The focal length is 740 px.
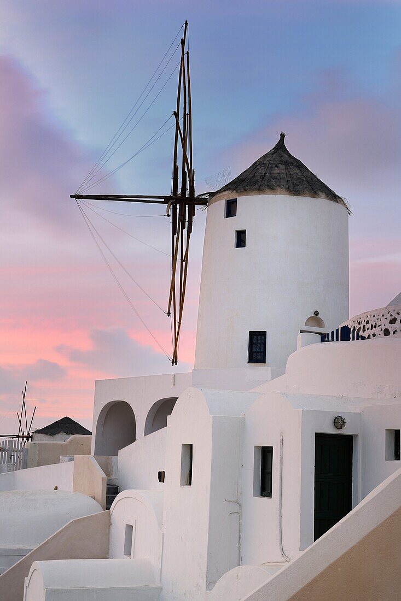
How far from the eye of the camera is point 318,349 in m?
13.1

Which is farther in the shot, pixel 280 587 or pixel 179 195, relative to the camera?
pixel 179 195

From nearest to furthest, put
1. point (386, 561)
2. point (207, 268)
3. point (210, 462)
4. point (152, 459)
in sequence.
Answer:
point (386, 561) < point (210, 462) < point (152, 459) < point (207, 268)

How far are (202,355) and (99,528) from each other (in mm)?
7086

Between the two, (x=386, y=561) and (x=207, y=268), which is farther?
(x=207, y=268)

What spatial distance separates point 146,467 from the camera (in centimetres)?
1791

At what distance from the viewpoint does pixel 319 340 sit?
46.9ft

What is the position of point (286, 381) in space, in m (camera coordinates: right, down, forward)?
(1.62, 1.53, 13.85)

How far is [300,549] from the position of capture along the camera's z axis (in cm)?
995

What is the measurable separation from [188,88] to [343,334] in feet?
40.3

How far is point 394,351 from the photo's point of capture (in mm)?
11695

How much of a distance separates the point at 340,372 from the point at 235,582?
13.9ft

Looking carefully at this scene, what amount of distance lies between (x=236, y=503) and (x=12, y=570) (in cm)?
605

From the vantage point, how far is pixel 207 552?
11.1 metres

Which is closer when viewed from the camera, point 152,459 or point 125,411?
point 152,459

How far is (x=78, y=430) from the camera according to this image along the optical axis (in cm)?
3759

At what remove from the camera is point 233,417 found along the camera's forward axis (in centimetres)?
1163

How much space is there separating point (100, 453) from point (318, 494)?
47.8 ft

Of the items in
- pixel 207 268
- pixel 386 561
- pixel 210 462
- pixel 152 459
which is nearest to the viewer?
pixel 386 561

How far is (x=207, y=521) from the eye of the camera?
11.2 meters

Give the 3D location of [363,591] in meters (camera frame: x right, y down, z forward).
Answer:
(1.28, 2.29, 5.78)

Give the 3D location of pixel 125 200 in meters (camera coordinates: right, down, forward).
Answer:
(-2.51, -3.32, 24.55)

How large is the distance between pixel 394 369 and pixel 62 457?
1274cm
